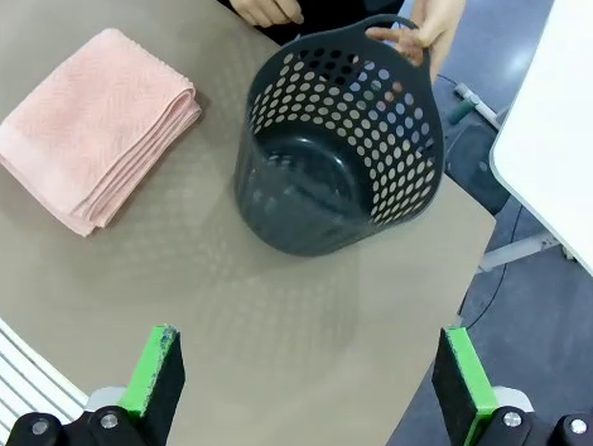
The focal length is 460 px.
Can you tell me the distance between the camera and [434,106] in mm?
515

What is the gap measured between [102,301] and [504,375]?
1.638m

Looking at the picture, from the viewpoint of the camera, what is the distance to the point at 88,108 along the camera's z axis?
21.75 inches

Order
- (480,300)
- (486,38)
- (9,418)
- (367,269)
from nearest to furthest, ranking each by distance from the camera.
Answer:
(9,418) → (367,269) → (480,300) → (486,38)

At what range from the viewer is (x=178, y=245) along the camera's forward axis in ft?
1.940

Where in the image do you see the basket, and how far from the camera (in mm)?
(341, 152), 682 mm

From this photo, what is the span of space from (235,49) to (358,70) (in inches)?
9.85

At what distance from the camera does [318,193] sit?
0.667 meters

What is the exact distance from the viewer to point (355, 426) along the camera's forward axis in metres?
0.584

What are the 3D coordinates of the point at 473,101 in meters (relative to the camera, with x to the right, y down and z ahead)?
(0.798, -0.541, 1.894)

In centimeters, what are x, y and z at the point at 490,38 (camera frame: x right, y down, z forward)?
(106.3, -100.2, 219.7)

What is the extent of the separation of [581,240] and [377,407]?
0.574 metres

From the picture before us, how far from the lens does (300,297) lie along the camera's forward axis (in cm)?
61.7

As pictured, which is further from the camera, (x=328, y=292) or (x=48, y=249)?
(x=328, y=292)

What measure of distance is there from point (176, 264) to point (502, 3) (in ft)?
8.729

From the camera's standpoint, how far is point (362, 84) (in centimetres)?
56.9

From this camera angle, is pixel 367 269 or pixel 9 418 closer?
pixel 9 418

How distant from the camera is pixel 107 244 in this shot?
565mm

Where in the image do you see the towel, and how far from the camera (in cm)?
[95, 126], 54.8 cm
